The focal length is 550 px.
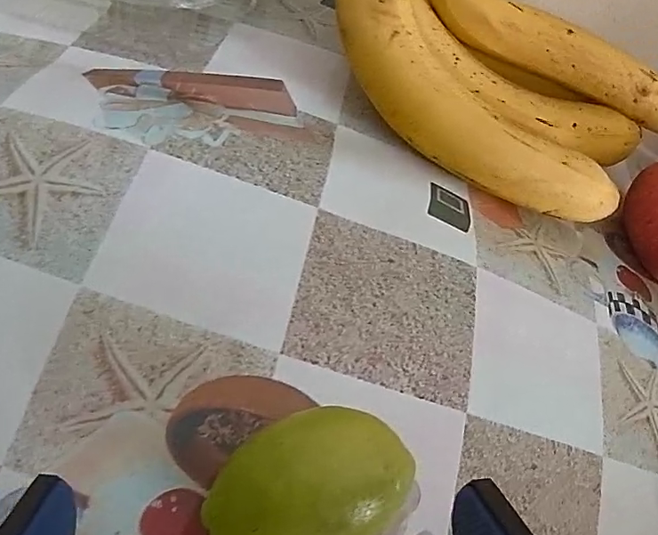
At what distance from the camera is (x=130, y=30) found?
24.8 centimetres

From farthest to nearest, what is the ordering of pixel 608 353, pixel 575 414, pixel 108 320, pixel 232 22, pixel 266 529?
pixel 232 22 > pixel 608 353 > pixel 575 414 > pixel 108 320 > pixel 266 529

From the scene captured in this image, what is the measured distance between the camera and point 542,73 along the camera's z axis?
0.879 feet

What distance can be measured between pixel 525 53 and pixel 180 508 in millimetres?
260

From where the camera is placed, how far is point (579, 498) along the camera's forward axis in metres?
0.18

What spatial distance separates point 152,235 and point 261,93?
100 mm

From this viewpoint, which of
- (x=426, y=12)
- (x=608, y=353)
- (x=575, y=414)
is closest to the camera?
(x=575, y=414)

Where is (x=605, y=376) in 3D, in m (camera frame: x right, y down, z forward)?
(0.121, 0.043, 0.212)

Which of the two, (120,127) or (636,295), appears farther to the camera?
(636,295)

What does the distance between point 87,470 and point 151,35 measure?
0.697 ft

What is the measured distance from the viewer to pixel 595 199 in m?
0.24

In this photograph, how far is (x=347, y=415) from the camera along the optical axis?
0.430 feet

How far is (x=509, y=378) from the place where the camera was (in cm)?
19.3

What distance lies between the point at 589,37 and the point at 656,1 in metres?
0.10

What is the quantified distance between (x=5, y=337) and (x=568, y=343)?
0.692 ft

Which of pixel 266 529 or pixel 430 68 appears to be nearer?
pixel 266 529

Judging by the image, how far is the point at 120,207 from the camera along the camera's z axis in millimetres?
179

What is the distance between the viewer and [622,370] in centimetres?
21.8

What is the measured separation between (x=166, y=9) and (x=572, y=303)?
25.3 cm

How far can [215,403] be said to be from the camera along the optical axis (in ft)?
0.51

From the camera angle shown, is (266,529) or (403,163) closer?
(266,529)

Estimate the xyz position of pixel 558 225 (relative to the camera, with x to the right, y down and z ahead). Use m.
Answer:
(0.119, -0.024, 0.265)

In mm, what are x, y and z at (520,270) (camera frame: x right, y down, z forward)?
(83, 0, 226)
